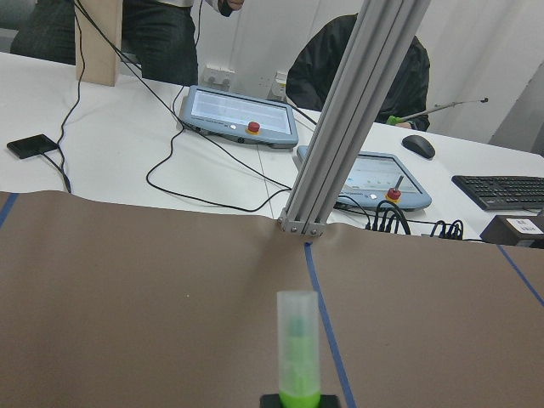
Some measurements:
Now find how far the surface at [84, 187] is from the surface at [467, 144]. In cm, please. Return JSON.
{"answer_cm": 128.5}
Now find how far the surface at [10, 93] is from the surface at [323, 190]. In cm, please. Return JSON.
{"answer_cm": 76.7}
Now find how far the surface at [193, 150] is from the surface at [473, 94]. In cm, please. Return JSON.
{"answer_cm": 195.8}
